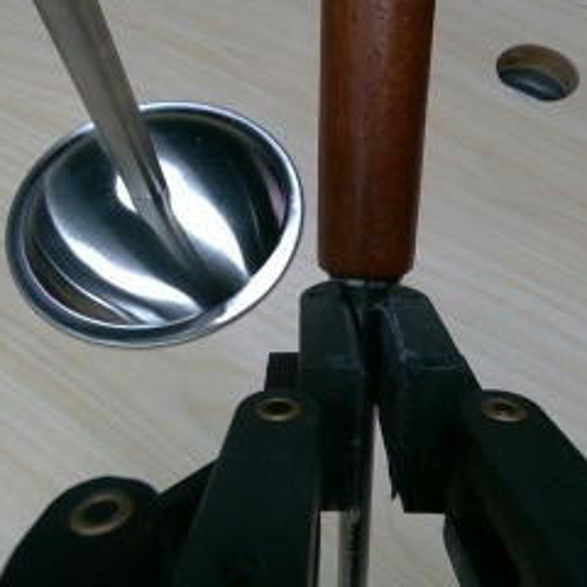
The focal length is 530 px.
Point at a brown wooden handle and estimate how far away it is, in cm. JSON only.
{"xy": [377, 30], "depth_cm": 8.1}
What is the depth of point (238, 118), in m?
0.29
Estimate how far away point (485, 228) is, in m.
0.27
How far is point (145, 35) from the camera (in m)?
0.34
